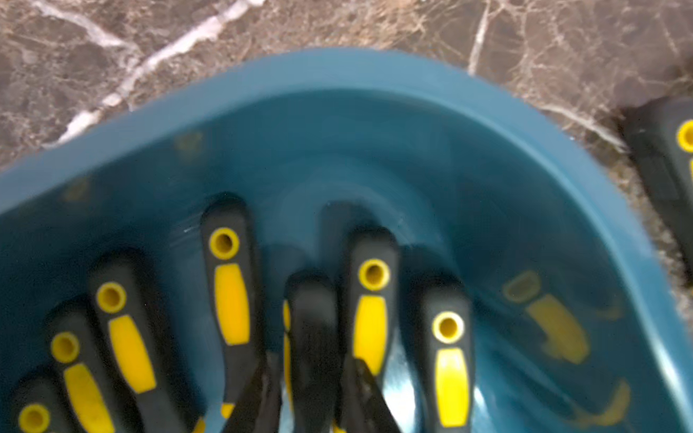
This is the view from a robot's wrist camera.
**I want to know how far the spot at pixel (242, 425) is from the spot at pixel (197, 213). Give it in millimeters. Tell me briefly.**
58 mm

**I'm trying to tell which is farther from the camera, the spot at pixel (242, 425) or the spot at pixel (338, 346). Tell me briefly.**
the spot at pixel (338, 346)

**does the camera sit more than 70 mm from the spot at pixel (197, 213)**
yep

**Let me know whether the spot at pixel (605, 30) is farther from the camera than 70 mm.**
yep

**Compute the depth of the spot at pixel (332, 405) in camera coordinates. Give it in millimeters. Tell me briefly.**
It's roughly 104 mm from the lens.

**So which is further, the spot at pixel (666, 39) or the spot at pixel (223, 227)? Tell me briefly.**
The spot at pixel (666, 39), by depth.

**Next, the distance between the spot at pixel (605, 30) and the spot at pixel (223, 227). Give it in millimeters. Tell me briefly.**
Best guess: 134 mm.

**Give the 3D distance separating the spot at pixel (338, 346) and the spot at pixel (332, 405). Give it in millimeters. Tell me briefly.**
Approximately 15 mm.

